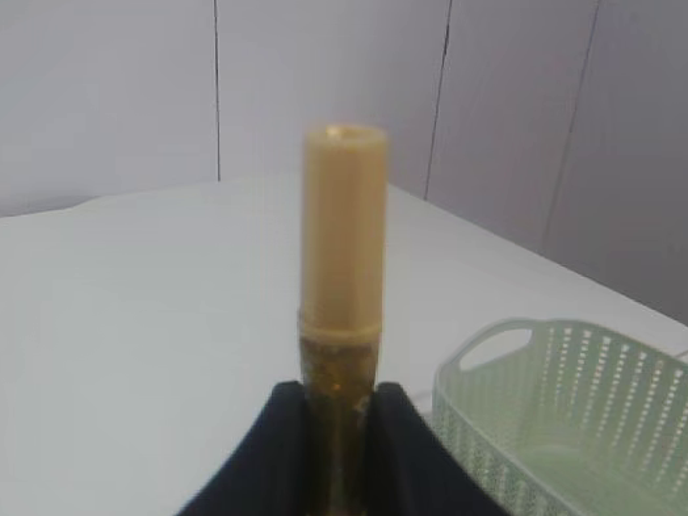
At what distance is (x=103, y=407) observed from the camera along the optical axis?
0.457 m

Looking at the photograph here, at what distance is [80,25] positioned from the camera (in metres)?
0.699

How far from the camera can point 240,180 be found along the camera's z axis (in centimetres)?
90.2

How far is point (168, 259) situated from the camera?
675mm

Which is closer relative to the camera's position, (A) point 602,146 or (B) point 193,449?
(B) point 193,449

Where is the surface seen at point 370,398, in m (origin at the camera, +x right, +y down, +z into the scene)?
(0.005, 0.024, 0.110)

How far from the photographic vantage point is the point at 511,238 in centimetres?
123.0

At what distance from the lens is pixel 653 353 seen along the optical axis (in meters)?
0.419

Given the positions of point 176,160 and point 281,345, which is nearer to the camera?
point 281,345

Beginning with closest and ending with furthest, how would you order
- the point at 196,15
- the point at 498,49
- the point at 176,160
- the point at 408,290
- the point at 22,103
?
the point at 408,290 < the point at 22,103 < the point at 196,15 < the point at 176,160 < the point at 498,49

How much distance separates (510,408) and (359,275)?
0.374 metres

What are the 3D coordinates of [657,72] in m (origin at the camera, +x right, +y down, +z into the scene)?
(0.486, -0.288, 1.027)

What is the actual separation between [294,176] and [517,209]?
1.551ft

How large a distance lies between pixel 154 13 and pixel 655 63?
2.486 ft

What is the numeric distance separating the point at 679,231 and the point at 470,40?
0.458 metres

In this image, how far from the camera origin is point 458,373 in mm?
397

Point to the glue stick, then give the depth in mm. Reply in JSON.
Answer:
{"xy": [342, 246], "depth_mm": 99}

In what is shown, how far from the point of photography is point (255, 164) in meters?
0.889
